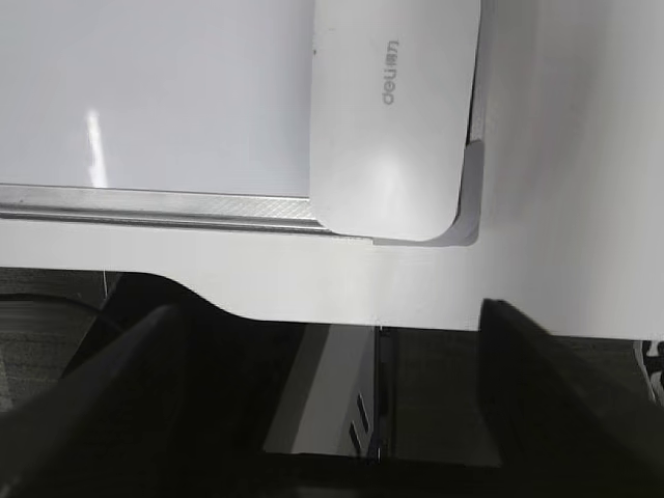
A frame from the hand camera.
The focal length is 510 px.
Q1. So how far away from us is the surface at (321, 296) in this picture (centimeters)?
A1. 26.9 cm

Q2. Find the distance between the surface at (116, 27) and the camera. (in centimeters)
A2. 24.4 cm

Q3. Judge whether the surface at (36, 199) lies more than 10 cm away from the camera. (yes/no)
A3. yes

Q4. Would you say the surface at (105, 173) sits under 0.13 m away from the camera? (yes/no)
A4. no

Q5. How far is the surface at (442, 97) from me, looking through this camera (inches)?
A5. 7.8 in

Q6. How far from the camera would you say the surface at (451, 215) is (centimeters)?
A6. 20.9 cm

